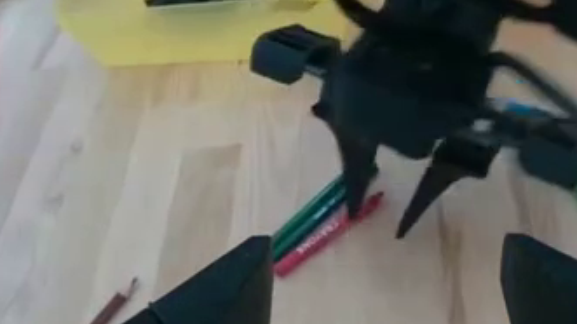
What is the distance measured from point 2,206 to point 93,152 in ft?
0.27

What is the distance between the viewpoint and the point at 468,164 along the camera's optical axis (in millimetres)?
281

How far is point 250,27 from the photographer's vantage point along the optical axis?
456 mm

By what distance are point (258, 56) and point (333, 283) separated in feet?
0.47

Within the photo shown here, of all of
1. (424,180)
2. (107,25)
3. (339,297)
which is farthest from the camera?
(107,25)

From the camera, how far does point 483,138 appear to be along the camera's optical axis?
0.27 m

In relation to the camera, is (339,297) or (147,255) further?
(147,255)

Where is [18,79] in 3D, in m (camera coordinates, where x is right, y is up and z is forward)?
(-0.259, 0.080, 0.569)

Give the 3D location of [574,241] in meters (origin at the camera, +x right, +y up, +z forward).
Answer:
(0.167, -0.046, 0.314)

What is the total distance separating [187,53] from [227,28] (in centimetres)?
5.4

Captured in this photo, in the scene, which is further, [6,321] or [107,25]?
[107,25]

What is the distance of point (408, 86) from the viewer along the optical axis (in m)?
0.23

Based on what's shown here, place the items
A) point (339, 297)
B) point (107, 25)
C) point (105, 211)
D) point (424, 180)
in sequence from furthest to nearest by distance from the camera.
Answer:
point (107, 25), point (105, 211), point (339, 297), point (424, 180)

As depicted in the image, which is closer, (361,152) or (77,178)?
(361,152)

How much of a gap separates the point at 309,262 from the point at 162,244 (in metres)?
0.11

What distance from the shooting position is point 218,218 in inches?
15.68

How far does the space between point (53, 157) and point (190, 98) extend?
0.12 meters

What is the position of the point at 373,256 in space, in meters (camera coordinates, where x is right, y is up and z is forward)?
(0.053, -0.059, 0.346)

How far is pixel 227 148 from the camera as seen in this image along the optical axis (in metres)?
0.43

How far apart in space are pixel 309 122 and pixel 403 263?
0.455ft

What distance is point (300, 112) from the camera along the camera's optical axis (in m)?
0.44

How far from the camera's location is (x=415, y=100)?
22.6 cm

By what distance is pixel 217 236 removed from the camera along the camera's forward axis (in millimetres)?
389
